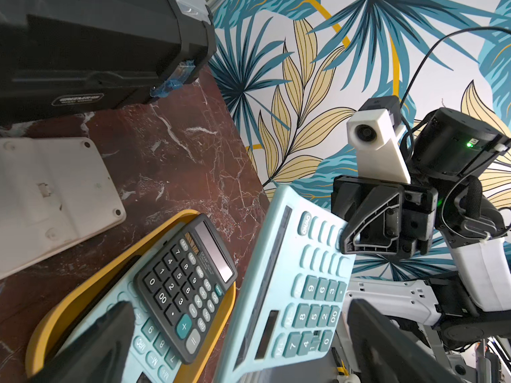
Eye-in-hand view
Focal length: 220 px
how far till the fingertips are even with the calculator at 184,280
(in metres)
0.142 m
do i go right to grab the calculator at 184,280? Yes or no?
no
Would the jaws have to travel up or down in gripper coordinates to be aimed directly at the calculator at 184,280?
down
